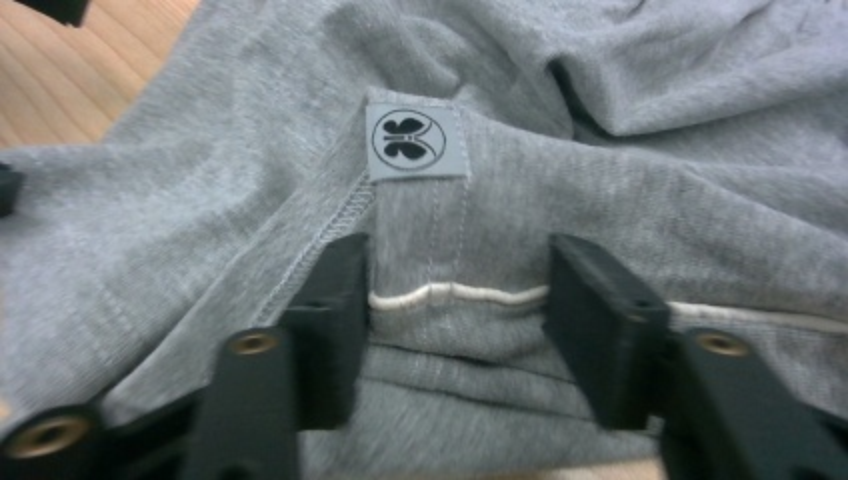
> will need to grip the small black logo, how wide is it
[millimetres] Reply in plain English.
I'd say 16mm.
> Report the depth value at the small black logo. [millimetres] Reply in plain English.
Estimated at 97mm.
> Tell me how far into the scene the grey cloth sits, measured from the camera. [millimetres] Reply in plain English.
143mm from the camera.
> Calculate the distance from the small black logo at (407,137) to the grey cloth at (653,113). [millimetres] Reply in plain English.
Looks like 94mm.
